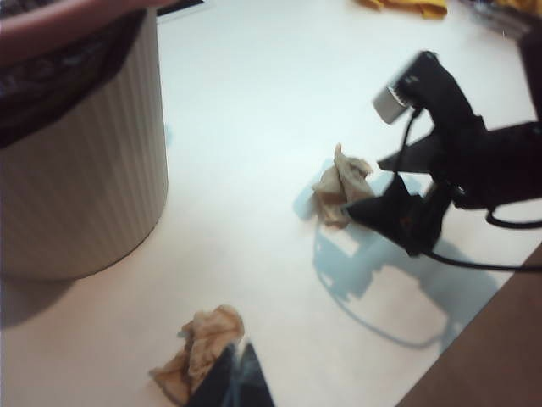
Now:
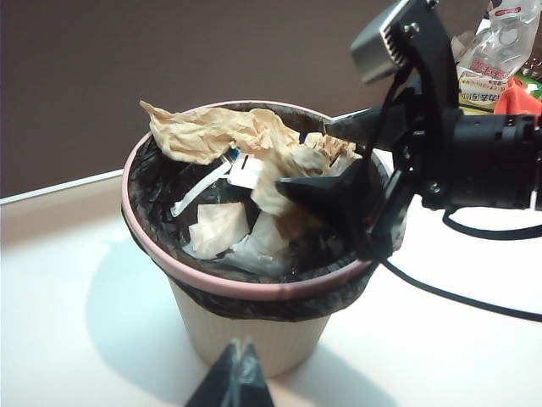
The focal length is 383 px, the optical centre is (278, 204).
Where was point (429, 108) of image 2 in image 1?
moved
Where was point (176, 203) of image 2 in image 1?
out of view
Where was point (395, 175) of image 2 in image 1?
moved
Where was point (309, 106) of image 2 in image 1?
out of view
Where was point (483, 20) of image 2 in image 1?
out of view
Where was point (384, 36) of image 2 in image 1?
moved
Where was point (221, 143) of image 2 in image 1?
out of view
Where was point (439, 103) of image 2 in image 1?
moved
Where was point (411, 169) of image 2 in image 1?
moved
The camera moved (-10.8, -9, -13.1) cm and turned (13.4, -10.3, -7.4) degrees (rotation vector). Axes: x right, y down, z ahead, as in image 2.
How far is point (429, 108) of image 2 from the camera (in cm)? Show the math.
In image 1: it moved, so can't triangulate
Estimated depth ≈ 23.3 cm
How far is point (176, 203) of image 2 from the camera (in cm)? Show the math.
In image 1: out of view, so can't triangulate
Estimated depth ≈ 35.9 cm
